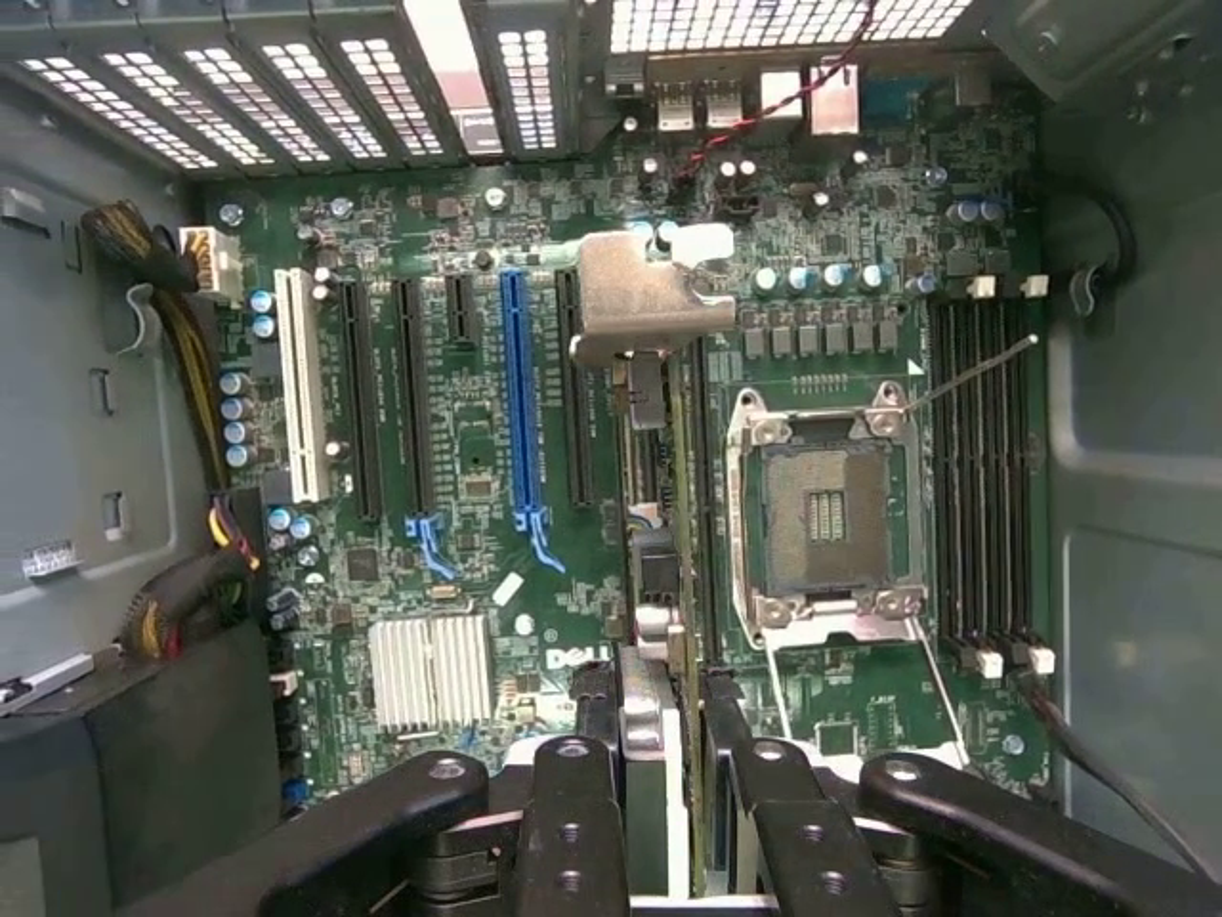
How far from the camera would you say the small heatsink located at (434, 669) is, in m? 0.287 m.
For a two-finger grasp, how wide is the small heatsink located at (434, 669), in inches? 1.8 in.
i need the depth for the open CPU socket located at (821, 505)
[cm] 29.4 cm.
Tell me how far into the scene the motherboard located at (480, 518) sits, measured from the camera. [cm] 29.3 cm.
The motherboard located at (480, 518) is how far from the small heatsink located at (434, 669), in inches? 2.4 in.
